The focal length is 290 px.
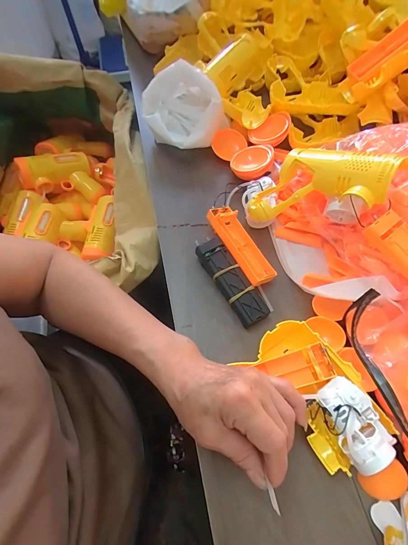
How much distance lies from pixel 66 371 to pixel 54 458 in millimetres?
108

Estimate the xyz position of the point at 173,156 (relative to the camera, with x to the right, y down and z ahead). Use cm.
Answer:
(-4.6, -17.7, 44.5)

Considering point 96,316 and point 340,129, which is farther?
point 340,129

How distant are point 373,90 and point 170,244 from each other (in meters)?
0.353

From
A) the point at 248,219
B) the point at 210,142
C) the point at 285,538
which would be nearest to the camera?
the point at 285,538

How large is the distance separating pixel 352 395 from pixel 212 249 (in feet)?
0.657

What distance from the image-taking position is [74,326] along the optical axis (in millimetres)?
293

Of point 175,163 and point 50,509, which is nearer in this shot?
point 50,509

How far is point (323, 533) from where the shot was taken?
0.806 ft

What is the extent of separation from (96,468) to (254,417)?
0.178 meters

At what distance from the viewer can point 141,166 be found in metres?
0.458

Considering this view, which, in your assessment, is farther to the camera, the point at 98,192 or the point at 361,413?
the point at 98,192

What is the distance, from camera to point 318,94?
0.467 metres

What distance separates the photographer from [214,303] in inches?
13.33

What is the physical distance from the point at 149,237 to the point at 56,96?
0.414 metres

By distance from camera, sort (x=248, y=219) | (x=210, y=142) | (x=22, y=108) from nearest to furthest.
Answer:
(x=248, y=219), (x=210, y=142), (x=22, y=108)

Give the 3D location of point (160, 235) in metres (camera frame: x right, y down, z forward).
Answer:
(-0.057, -0.049, 0.385)

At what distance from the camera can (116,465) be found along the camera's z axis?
0.968 feet

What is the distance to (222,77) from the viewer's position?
0.455 meters

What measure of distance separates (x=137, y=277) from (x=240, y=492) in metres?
0.258

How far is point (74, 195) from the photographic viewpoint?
625mm

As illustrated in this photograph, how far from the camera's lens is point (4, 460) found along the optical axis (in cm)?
17.8

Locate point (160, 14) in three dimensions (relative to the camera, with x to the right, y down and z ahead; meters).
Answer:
(-0.075, -0.450, 0.509)
